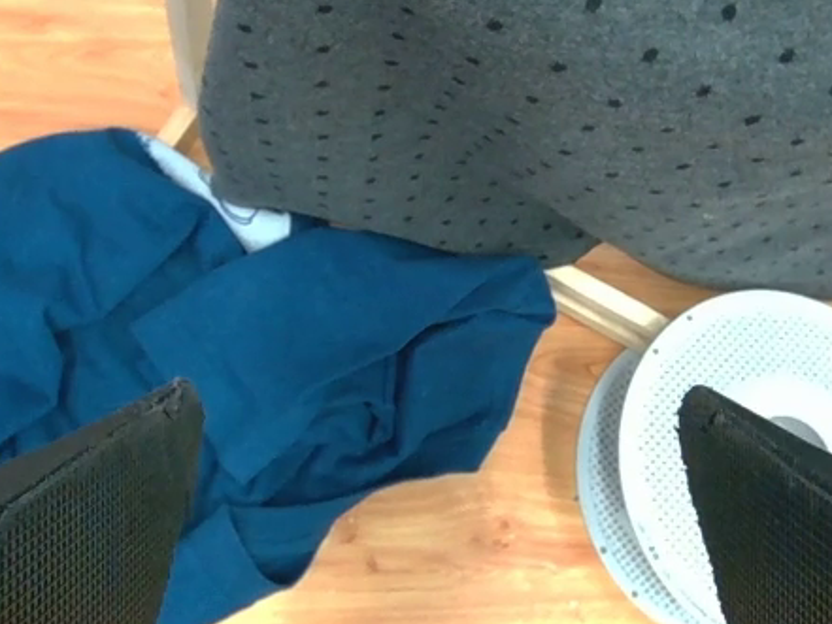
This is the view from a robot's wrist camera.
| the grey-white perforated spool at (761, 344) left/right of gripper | right |
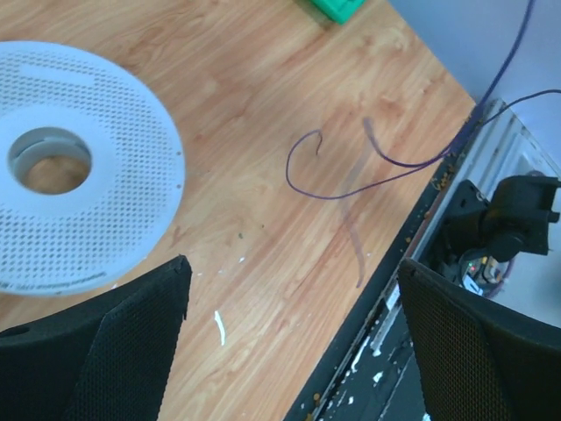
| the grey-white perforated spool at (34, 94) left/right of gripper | left |
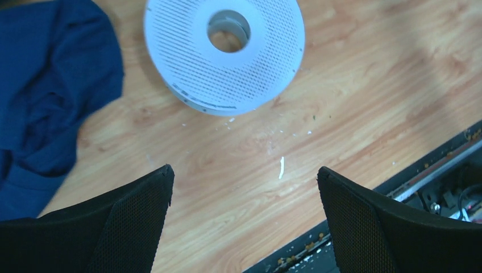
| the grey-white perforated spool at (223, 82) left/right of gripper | left |
